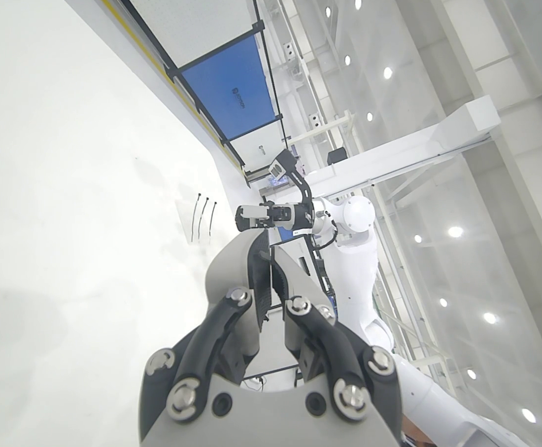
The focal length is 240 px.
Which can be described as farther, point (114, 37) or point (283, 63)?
point (283, 63)

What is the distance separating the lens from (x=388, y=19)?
3.381 metres

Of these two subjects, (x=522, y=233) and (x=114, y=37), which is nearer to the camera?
(x=114, y=37)

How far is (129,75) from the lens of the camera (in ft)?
1.452

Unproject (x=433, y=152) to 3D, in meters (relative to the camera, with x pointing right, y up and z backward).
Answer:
(1.877, 0.817, -2.679)

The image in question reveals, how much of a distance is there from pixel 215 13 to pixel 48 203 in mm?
2288

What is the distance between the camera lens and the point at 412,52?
3126mm

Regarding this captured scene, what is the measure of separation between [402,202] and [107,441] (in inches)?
196.18

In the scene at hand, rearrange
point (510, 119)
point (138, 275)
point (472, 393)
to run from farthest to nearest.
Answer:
point (472, 393), point (510, 119), point (138, 275)

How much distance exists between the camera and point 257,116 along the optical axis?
3063 mm

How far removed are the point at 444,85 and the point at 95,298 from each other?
153.48 inches

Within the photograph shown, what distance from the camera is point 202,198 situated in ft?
1.960

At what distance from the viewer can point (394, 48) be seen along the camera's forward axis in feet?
11.169

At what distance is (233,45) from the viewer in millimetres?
2128

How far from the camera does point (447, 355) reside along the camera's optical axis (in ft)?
12.445

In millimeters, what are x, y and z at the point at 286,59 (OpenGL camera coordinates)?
(313, 3442, -5036)

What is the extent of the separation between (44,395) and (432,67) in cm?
411.6

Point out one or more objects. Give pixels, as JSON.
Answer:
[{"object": "ties", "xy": [202, 216]}]
